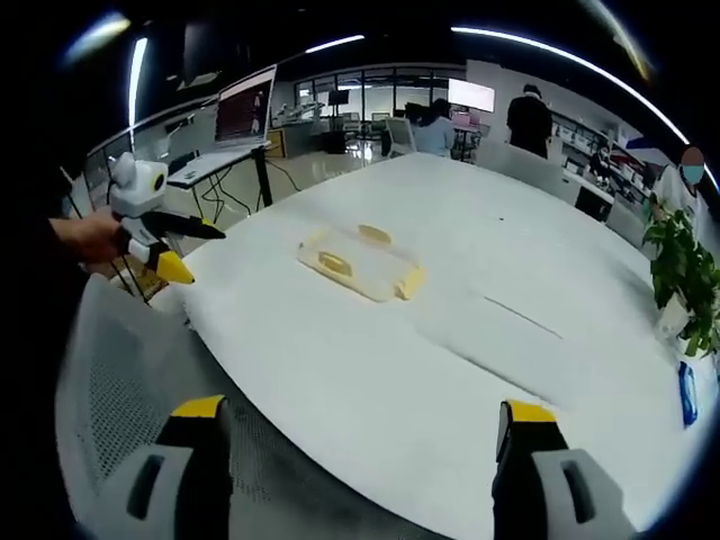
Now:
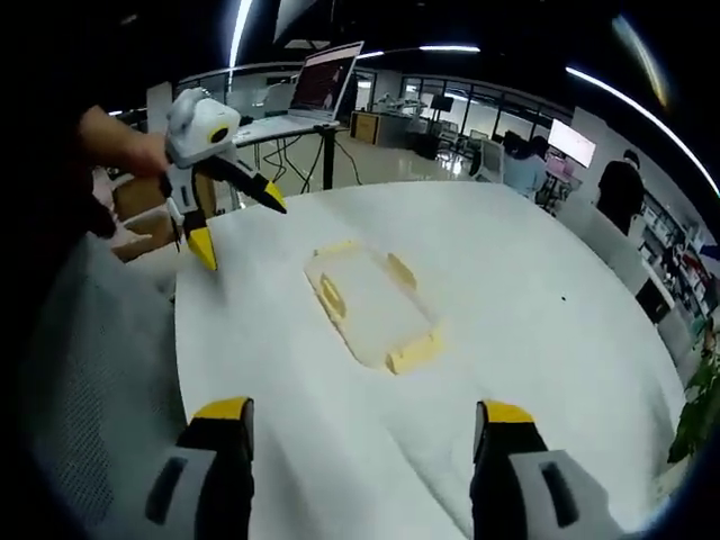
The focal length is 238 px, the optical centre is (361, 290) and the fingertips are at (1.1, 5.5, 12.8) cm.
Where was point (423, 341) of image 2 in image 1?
[413, 272]
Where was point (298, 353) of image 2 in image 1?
[328, 313]
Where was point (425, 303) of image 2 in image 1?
[402, 249]
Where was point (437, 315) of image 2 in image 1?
[415, 254]
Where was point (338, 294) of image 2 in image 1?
[340, 259]
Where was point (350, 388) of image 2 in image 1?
[380, 319]
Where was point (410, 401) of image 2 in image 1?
[426, 312]
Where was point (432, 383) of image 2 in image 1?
[435, 296]
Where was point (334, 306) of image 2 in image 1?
[340, 271]
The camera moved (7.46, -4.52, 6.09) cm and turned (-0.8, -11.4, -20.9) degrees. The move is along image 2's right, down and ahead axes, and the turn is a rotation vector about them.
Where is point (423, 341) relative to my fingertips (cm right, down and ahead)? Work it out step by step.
Same point in image 1: (413, 272)
Lens distortion: small
Corrected for the turn = (413, 272) rotated by (0.8, 11.4, 20.9) degrees = (469, 297)
Disparity in x = 469 - 423 = 46 px
Pixels from centre = 469 - 361 = 108 px
Depth = (focal length * move right - pixels from centre * move ahead) / disparity = (238 * 7.46 - 108 * 6.09) / 46 = (1775.48 - 657.72) / 46 = 1117.76 / 46 = 24.3 cm
Right of the camera: about 6.6 cm
Down from the camera: about 5.5 cm
From the fingertips = (right, down, depth) - fingertips = (6.6, 5.5, 24.3) - (1.1, 5.5, 12.8) = (5.5, 0.0, 11.5) cm
Between the fingers? no
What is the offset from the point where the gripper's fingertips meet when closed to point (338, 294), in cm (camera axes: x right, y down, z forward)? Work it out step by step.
Same point in image 1: (340, 259)
Lens distortion: small
Corrected for the turn = (340, 259) rotated by (0.8, 11.4, 20.9) degrees = (400, 259)
Disparity in x = 400 - 338 = 62 px
Pixels from centre = 400 - 361 = 39 px
Depth = (focal length * move right - pixels from centre * move ahead) / disparity = (238 * 7.46 - 39 * 6.09) / 62 = (1775.48 - 237.51) / 62 = 1537.97 / 62 = 24.8 cm
Right of the camera = (x - centre x) * depth / focal length = (338 - 361) * 24.8 / 238 = -2.4 cm
Down from the camera = (y - centre y) * depth / focal length = (294 - 290) * 24.8 / 238 = 0.4 cm
From the fingertips = (right, down, depth) - fingertips = (-2.4, 0.4, 24.8) - (1.1, 5.5, 12.8) = (-3.5, -5.1, 12.0) cm
Between the fingers? no
